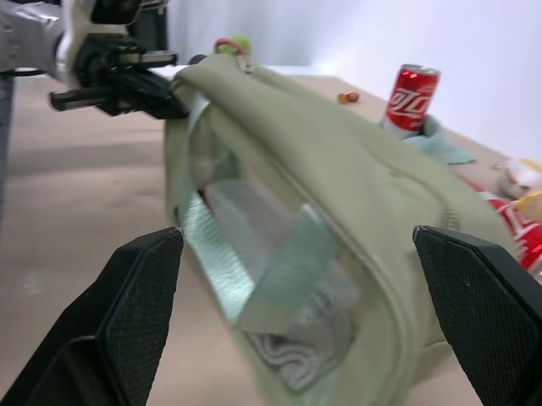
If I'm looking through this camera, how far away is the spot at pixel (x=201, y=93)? 0.217 meters
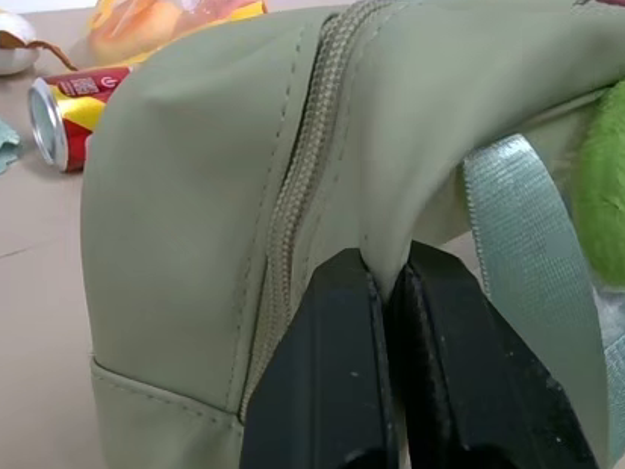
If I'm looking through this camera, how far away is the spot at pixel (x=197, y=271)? 0.126 meters
